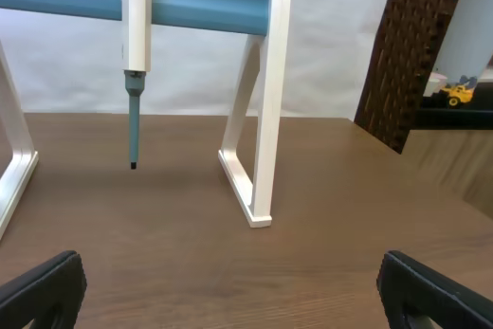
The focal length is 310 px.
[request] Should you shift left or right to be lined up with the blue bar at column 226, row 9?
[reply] Left.
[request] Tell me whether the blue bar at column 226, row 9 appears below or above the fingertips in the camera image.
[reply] Above.
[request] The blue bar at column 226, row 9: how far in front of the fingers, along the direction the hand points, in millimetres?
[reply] ~260 millimetres.
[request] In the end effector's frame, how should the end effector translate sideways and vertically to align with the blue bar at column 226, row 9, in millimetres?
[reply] Left by 10 millimetres, up by 63 millimetres.
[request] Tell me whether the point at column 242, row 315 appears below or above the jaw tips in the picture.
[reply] Below.
